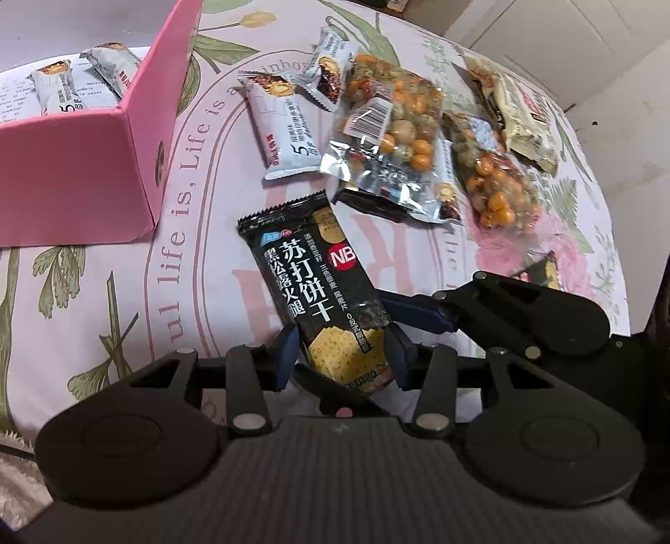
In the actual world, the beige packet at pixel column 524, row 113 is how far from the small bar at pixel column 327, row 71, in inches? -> 10.5 inches.
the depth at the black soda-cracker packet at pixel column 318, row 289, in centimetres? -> 17.0 centimetres.
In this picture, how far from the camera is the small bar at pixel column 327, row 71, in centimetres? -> 23.2 centimetres.
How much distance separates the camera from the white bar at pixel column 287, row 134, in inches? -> 7.7 inches.
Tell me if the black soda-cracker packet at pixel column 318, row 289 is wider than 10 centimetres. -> No.
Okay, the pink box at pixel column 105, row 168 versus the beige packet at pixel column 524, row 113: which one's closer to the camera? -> The pink box.
